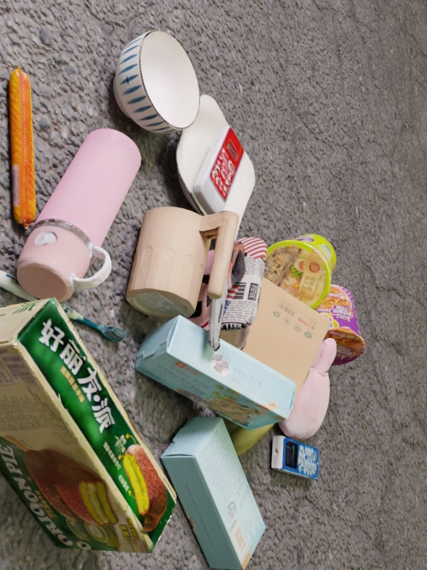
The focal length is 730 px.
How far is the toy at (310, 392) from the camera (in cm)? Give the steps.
Endpoints: (335, 341), (285, 436)
Actual size ≈ 15.9 cm
Apparent size = √((335 − 285)² + (436 − 341)²) = 107 px
Depth = focal length × actual size / apparent size = 730 × 15.9 / 107 = 108.5 cm
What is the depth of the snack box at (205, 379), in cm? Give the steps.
Endpoints: (146, 337), (288, 416)
Actual size ≈ 18.5 cm
Apparent size = √((288 − 146)² + (416 − 337)²) = 162 px
Depth = focal length × actual size / apparent size = 730 × 18.5 / 162 = 83.4 cm
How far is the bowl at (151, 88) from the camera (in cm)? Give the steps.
Endpoints: (156, 30), (156, 133)
Actual size ≈ 12.1 cm
Apparent size = 133 − 30 = 103 px
Depth = focal length × actual size / apparent size = 730 × 12.1 / 103 = 85.8 cm
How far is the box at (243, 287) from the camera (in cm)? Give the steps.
Endpoints: (255, 237), (233, 344)
Actual size ≈ 14.2 cm
Apparent size = √((255 − 233)² + (344 − 237)²) = 109 px
Depth = focal length × actual size / apparent size = 730 × 14.2 / 109 = 95.1 cm
